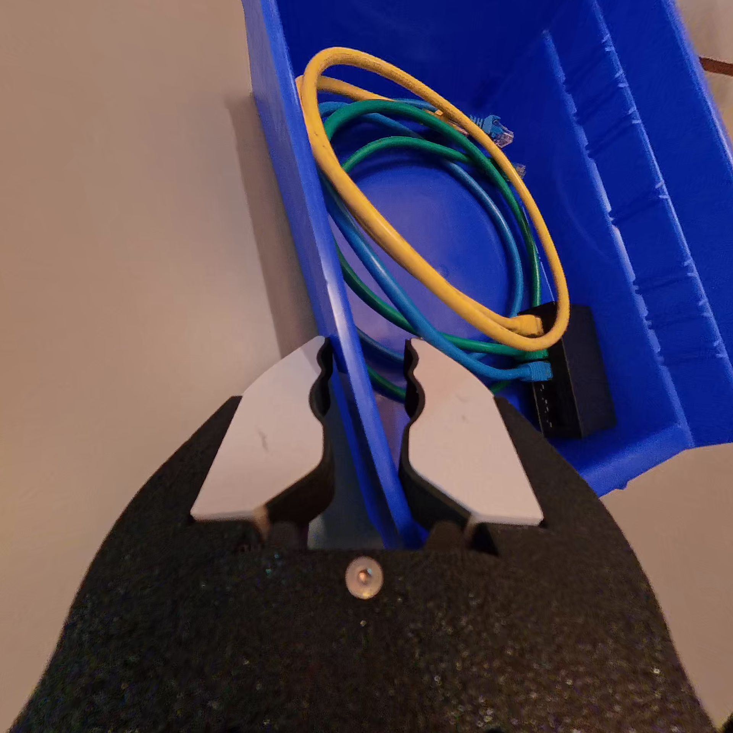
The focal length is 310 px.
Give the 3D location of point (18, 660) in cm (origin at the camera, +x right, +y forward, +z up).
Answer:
(-13.5, 11.9, -11.4)

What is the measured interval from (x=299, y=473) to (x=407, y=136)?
215mm

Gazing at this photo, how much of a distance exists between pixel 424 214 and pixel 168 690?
23.5 cm

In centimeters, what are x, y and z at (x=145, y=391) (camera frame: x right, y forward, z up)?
(-10.5, 14.6, -1.2)

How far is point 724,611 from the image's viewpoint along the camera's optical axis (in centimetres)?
24.7

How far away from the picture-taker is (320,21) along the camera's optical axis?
0.533 feet

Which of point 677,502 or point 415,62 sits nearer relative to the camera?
point 415,62

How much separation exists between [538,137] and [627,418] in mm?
203

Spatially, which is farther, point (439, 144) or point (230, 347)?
point (439, 144)

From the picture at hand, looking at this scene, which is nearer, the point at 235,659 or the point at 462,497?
the point at 235,659

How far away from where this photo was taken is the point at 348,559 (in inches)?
2.03

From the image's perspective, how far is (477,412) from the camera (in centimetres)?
8.6

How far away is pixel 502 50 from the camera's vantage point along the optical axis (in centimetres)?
20.6

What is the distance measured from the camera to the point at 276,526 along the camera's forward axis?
59mm

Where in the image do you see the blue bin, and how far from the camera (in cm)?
[619,167], 18.7 cm

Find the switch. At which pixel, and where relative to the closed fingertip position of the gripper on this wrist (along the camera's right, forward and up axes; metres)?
[575, 376], offset (0.126, 0.042, -0.017)

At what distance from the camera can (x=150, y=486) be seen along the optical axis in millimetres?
67

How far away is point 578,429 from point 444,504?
0.159m

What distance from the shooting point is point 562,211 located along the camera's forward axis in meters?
0.216
